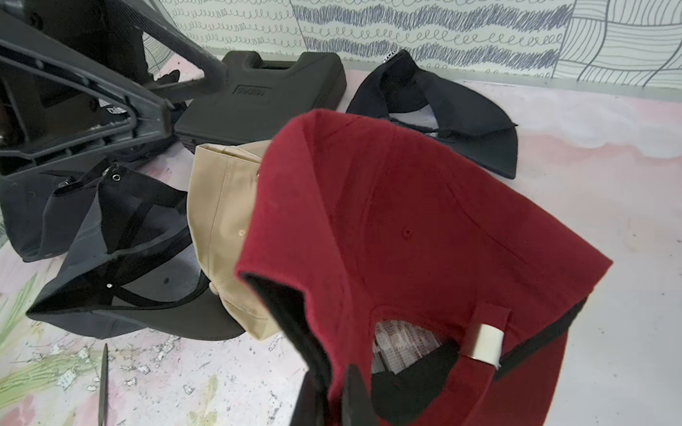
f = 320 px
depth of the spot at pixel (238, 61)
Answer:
543 millimetres
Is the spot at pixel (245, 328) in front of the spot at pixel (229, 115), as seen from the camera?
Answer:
Yes
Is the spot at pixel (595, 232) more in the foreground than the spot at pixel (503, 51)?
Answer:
Yes
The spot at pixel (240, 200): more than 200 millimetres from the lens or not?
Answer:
Yes
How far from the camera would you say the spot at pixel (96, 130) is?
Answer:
138 millimetres
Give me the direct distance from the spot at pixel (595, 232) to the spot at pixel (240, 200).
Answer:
378 millimetres
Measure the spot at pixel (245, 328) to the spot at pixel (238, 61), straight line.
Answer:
420 millimetres
